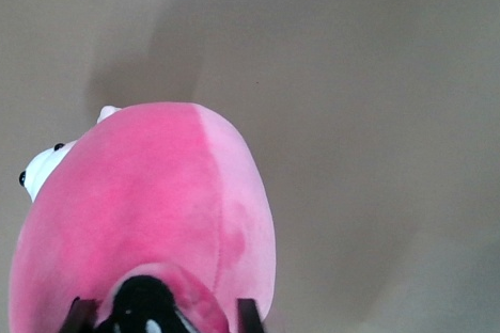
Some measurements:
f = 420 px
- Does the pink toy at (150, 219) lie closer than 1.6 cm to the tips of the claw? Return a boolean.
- False
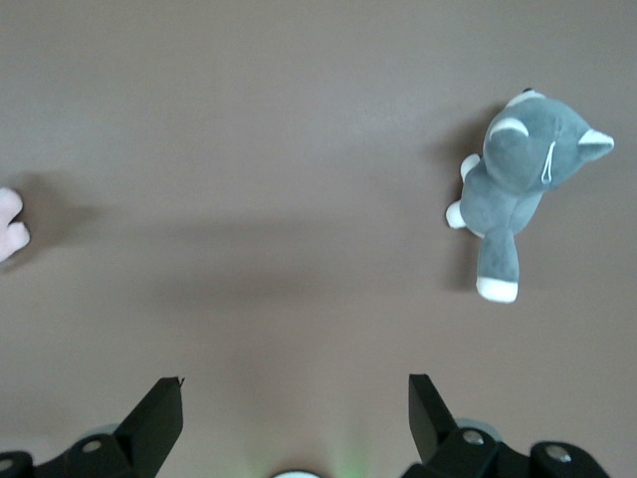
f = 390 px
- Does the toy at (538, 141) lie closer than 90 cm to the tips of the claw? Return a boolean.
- True
